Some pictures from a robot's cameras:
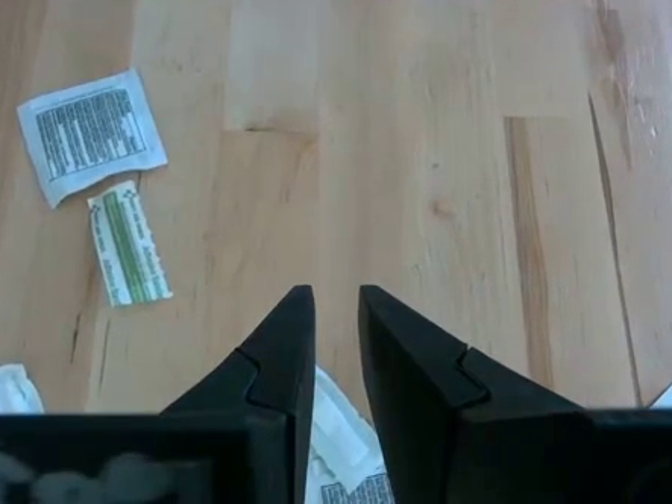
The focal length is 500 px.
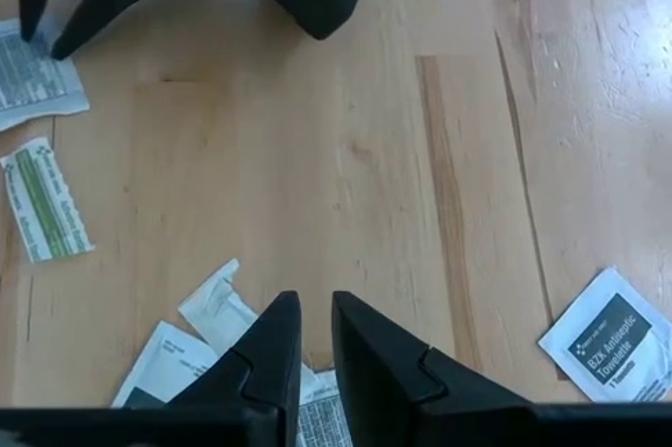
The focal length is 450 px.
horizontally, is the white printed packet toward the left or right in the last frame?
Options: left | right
right
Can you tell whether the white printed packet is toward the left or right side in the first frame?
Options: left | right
left
